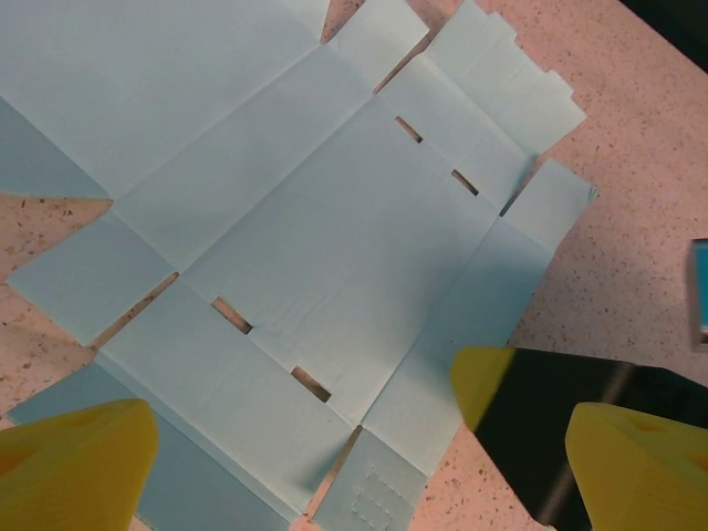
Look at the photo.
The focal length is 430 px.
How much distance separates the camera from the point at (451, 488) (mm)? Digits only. 213
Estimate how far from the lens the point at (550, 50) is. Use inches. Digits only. 13.1
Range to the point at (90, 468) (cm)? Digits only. 7.3
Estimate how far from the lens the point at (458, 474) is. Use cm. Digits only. 21.6
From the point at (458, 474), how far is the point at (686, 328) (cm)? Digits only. 23.6
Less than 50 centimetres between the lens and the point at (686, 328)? yes
